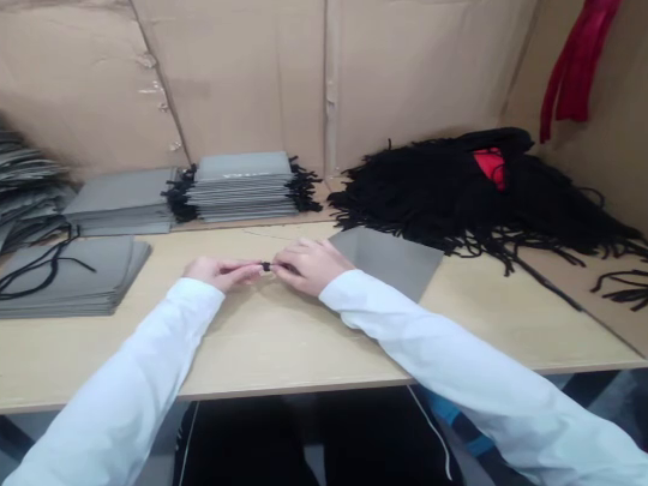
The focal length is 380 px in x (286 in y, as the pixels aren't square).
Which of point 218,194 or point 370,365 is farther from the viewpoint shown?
point 218,194

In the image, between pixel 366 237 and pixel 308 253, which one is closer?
pixel 308 253

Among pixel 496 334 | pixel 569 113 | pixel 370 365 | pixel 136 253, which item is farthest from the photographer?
pixel 569 113

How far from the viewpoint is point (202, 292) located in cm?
37.5

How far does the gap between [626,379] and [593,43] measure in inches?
37.52

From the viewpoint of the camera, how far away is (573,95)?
0.57 m

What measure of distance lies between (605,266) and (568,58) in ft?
1.20

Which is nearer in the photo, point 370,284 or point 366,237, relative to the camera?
point 370,284

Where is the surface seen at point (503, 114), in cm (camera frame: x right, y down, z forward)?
(33.2, -32.4, 76.7)

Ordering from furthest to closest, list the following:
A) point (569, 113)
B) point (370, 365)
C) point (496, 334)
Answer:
point (569, 113)
point (496, 334)
point (370, 365)

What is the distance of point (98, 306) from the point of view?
413mm

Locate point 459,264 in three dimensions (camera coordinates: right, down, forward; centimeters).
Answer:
(16.8, 3.6, 51.5)

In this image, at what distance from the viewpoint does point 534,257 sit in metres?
0.53

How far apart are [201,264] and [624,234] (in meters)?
0.55

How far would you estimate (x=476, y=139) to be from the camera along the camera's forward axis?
0.66 metres

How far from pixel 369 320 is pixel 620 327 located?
0.800 ft

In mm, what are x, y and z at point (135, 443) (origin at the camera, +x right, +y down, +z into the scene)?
(-146, 205, 279)

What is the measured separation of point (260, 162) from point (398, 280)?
17.18 inches

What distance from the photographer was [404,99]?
2.345 feet

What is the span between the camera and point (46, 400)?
0.31m

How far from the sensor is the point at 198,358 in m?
0.36

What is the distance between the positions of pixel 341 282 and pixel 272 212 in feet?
1.00

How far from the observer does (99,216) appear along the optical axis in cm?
56.8
